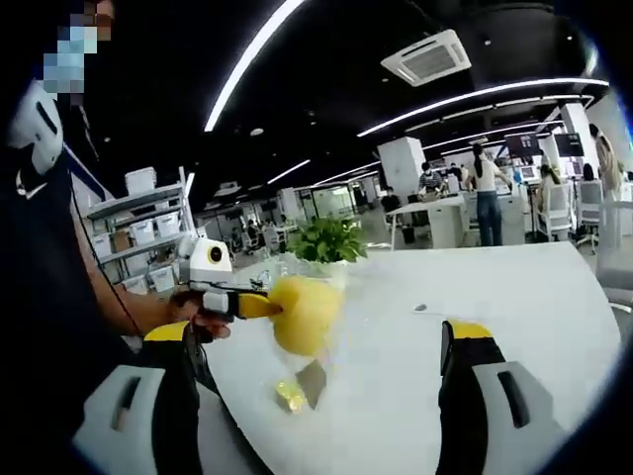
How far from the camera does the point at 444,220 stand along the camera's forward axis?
8.872 ft

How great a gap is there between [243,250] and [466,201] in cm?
524.8

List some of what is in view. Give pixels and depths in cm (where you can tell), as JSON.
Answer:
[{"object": "white worktop", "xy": [514, 297]}, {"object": "smaller wrapped yellow silicone block", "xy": [291, 395], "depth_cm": 32.8}]

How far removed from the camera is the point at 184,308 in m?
0.238

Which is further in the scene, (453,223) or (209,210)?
(209,210)

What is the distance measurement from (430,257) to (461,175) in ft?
16.547

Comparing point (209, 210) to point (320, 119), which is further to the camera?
point (209, 210)

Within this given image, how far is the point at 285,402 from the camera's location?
32.5 centimetres

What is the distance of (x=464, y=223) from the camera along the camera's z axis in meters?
2.658

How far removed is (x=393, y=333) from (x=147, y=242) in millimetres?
2364

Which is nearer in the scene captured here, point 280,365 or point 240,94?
point 280,365

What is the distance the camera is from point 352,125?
3.792 m

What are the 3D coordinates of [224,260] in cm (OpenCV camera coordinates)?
(-13.8, 3.9, 28.3)

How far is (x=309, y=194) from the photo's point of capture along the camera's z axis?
5.449 meters

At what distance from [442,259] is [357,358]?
731 millimetres

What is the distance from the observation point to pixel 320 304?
0.564 ft

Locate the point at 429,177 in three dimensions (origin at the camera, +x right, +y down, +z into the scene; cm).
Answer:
(218.2, -110.4, 355.2)

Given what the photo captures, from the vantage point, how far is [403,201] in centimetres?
491.9
